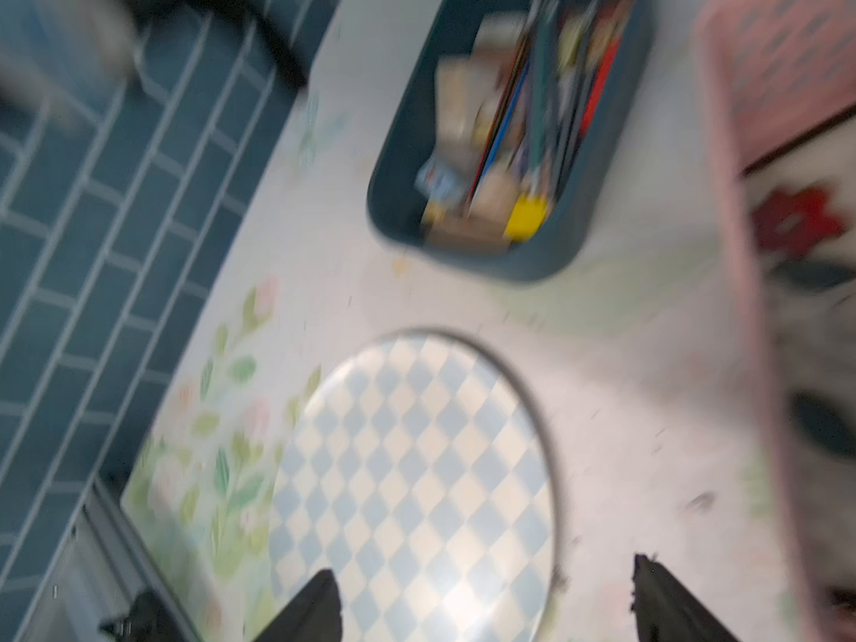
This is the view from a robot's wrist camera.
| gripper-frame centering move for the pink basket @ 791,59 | 16.7 centimeters right, 13.0 centimeters up. |
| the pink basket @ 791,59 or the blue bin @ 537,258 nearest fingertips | The blue bin. |
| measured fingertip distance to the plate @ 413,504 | 20.8 centimeters. |
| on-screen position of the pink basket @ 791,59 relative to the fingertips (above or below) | Above. |
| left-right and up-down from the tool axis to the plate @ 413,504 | 5.1 centimeters left, 13.2 centimeters down. |
